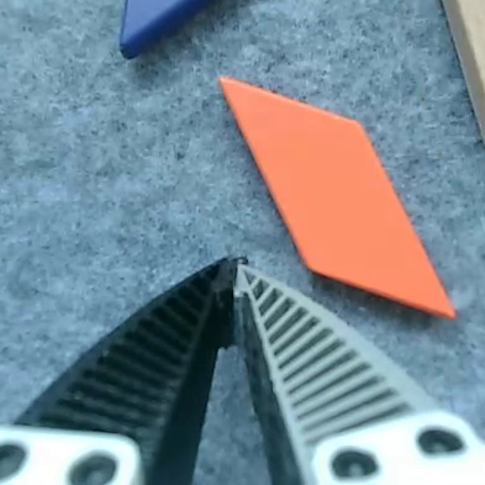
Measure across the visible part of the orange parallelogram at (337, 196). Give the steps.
Actual span ≈ 2.5 cm
Endpoints: (285, 223), (385, 172)
Span in pixels = √((385 − 285)² + (223 − 172)²) = 112 px
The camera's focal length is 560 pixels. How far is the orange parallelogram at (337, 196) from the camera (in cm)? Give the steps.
Depth = focal length × actual span ÷ span in pixels = 560 × 2.5 ÷ 112 = 12.5 cm
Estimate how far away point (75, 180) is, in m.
0.134
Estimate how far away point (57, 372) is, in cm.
13.4
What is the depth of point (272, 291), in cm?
11.1
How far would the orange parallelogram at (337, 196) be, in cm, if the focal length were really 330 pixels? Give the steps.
Depth = focal length × actual span ÷ span in pixels = 330 × 2.5 ÷ 112 = 7.4 cm
